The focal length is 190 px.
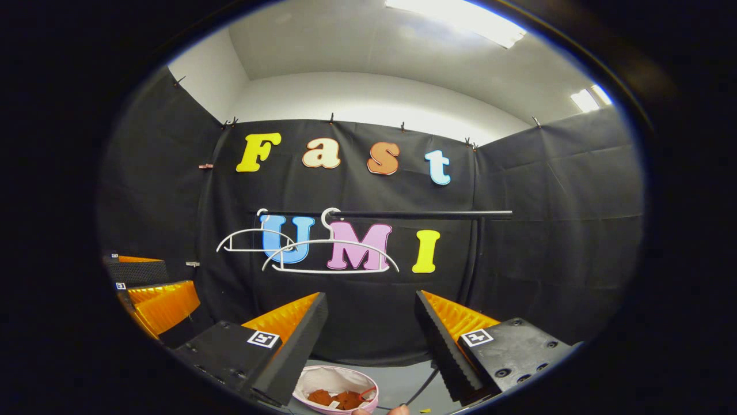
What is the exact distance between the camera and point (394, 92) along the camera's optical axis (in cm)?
157.3

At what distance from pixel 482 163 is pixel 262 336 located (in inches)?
62.66

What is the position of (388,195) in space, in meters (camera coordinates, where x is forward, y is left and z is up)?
(1.056, -0.105, 0.108)

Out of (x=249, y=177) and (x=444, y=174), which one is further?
(x=444, y=174)

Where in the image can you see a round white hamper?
(335,390)

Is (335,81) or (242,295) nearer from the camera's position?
(242,295)

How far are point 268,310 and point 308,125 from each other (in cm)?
131.8

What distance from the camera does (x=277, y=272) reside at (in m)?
0.860

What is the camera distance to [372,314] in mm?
902

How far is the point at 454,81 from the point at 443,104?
2.050 ft

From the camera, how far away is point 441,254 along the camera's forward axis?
3.369 feet

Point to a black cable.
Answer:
(423, 386)

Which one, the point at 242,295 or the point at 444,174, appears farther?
the point at 444,174

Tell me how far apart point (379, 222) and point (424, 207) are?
30.3cm

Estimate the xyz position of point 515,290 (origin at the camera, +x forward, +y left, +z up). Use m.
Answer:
(0.692, -0.793, -0.484)

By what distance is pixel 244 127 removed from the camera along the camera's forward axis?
3.032 ft

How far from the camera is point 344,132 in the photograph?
107.7 cm

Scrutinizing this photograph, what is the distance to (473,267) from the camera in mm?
1013

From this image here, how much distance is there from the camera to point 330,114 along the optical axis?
1.105 metres

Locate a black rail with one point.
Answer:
(414, 214)
